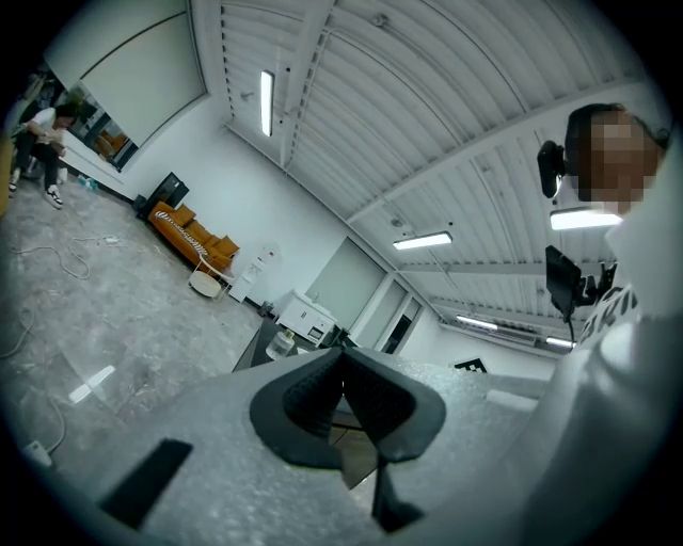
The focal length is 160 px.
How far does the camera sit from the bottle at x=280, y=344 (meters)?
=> 0.453
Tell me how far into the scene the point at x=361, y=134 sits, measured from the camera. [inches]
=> 67.5
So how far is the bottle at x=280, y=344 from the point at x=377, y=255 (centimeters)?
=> 395.6
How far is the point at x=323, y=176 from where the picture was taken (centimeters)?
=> 292.2
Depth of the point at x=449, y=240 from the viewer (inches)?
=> 76.2
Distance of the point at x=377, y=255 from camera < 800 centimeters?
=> Yes.
